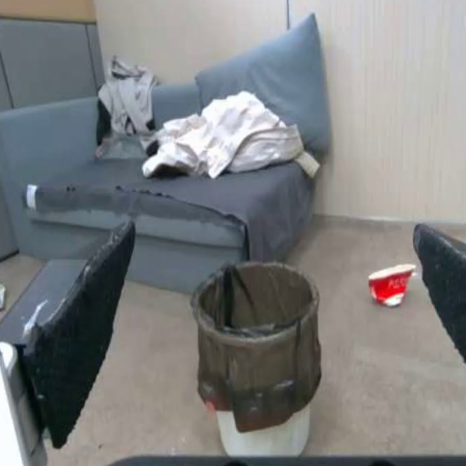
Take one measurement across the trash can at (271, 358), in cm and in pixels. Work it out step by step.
Physical size ≈ 22.9 cm
Opposite edges: (199, 361), (320, 357)
Size in pixels = √((320 − 199)² + (361 − 357)²) = 121 px
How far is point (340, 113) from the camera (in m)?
1.554
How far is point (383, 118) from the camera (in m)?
1.475
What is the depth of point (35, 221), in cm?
165.9
